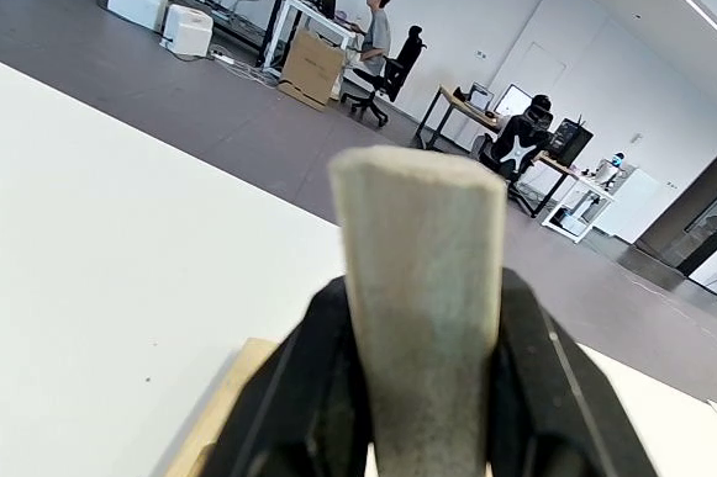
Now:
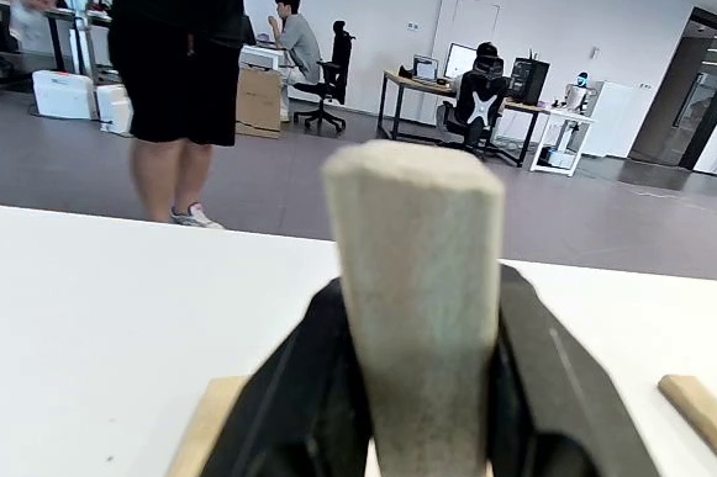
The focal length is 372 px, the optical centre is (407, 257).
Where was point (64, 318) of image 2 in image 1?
[135, 240]
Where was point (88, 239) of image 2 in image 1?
[164, 172]
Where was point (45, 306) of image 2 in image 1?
[120, 223]
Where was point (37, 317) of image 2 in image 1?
[112, 231]
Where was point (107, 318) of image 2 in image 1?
[170, 252]
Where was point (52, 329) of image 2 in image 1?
[124, 247]
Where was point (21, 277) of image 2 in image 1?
[103, 189]
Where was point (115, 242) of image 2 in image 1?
[186, 182]
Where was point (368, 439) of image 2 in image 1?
on the gripper
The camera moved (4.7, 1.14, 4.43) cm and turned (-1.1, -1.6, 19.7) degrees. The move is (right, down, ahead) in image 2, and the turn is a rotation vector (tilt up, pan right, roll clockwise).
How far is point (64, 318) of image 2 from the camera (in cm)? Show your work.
Same point in image 1: (135, 240)
Lens distortion: small
With the camera's turn undone = (135, 240) rotated by (1.1, 1.6, -19.7) degrees = (160, 322)
Disparity in x = 160 − 64 = 96 px
Pixels from centre = 160 − 407 = -247 px
Depth = (focal length × move right − pixels from centre × move ahead) / disparity = (372 × 4.7 − (-247) × 4.43) / 96 = (1748.4 − (-1094.21)) / 96 = 2842.61 / 96 = 29.6 cm
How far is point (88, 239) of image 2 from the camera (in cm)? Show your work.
Same point in image 1: (164, 172)
Lens distortion: small
With the camera's turn undone = (164, 172) rotated by (1.1, 1.6, -19.7) degrees = (163, 250)
Disparity in x = 163 − 88 = 75 px
Pixels from centre = 163 − 407 = -244 px
Depth = (focal length × move right − pixels from centre × move ahead) / disparity = (372 × 4.7 − (-244) × 4.43) / 75 = (1748.4 − (-1080.92)) / 75 = 2829.32 / 75 = 37.7 cm
